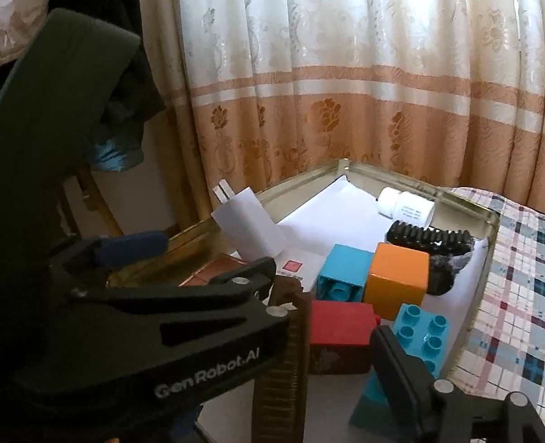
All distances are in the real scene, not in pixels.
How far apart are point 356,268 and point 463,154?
1.233ft

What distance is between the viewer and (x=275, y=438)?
3.98 inches

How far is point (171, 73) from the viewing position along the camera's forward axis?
34.50 inches

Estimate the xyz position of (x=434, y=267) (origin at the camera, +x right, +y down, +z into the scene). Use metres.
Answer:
(0.120, 0.031, 0.180)

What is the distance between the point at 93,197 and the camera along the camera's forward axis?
0.723 meters

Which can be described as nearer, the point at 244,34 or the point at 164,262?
the point at 164,262

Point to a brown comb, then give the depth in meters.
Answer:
[281, 380], 0.116 meters

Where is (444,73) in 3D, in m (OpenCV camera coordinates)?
(0.285, -0.267, 0.364)

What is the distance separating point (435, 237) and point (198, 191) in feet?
3.344

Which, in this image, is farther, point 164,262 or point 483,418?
point 164,262

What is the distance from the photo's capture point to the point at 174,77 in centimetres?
87.7

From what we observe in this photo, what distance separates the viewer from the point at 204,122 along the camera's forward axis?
885 millimetres

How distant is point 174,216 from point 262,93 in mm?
890

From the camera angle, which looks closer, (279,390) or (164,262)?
(279,390)

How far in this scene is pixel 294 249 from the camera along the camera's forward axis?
207 mm

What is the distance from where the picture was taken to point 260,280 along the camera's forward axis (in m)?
0.119

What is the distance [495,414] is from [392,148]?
49.1cm

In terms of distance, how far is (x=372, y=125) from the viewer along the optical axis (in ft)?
1.619
